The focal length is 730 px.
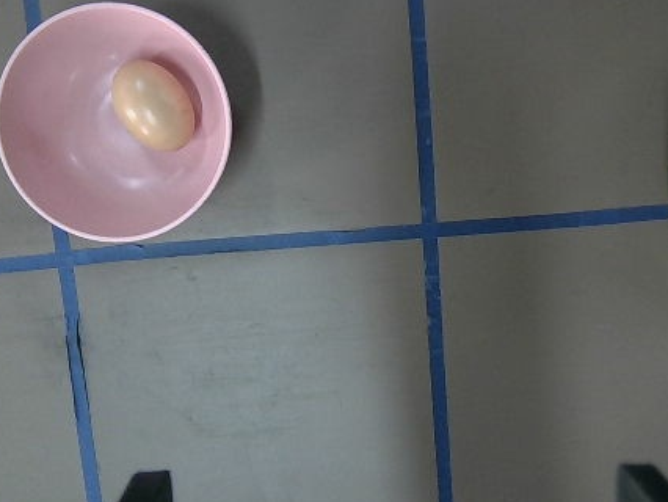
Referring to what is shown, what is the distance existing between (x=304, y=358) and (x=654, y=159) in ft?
0.86

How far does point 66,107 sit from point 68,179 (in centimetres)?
4.5

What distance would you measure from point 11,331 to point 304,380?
19.9 cm

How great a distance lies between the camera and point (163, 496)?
14.0 cm

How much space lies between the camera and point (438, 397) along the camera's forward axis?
49.3 centimetres

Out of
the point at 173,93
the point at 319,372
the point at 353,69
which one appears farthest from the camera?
the point at 319,372

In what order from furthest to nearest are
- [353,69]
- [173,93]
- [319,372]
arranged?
[319,372]
[353,69]
[173,93]

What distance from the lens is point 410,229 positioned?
0.47 metres

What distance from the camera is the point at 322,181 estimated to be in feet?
1.54

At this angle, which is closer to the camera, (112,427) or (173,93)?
(173,93)

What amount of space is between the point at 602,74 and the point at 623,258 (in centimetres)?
11.9

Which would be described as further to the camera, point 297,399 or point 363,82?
point 297,399

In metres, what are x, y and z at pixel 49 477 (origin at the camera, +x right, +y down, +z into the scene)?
(-0.196, 0.156, 0.505)

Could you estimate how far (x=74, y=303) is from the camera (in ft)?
1.59

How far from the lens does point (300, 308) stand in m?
0.48

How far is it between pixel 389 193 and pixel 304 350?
4.68 inches

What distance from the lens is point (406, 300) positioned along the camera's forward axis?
1.582 feet

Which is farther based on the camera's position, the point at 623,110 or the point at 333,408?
the point at 333,408

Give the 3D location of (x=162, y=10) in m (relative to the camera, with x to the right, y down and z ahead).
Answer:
(-0.109, -0.152, 0.454)

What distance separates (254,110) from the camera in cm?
46.4

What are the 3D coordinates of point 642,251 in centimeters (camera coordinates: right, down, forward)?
(20.1, 0.0, 47.5)

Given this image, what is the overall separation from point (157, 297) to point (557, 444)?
0.940 ft

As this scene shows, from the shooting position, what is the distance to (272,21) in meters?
0.45
